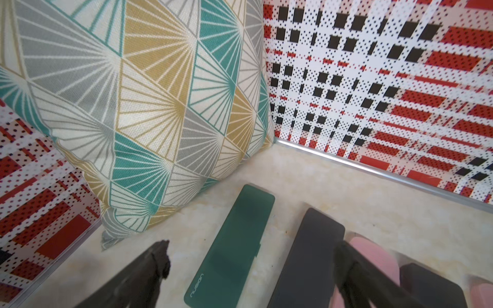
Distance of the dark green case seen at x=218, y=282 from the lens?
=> 9.5 inches
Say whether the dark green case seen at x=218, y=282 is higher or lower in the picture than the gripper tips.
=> lower
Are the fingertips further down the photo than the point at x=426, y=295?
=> no
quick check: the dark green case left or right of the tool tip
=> left
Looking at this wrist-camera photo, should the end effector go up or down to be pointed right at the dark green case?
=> down
